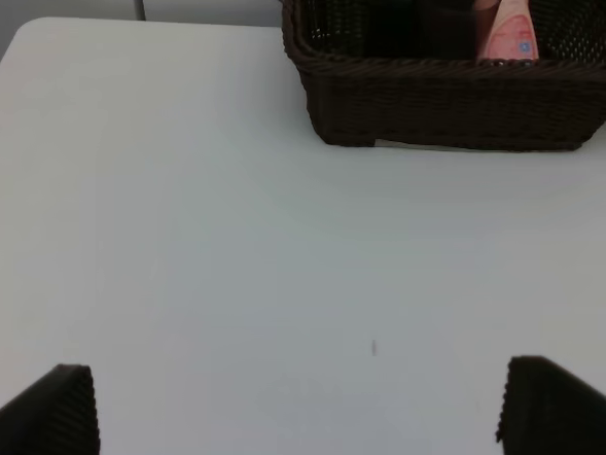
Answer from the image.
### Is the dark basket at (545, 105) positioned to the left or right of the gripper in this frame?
Right.

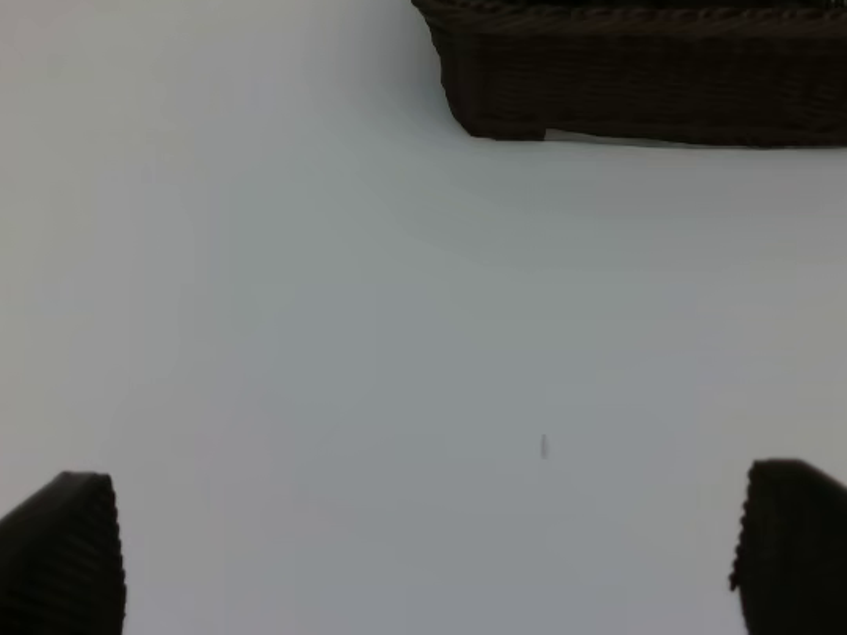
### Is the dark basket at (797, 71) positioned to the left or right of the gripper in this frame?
Right.

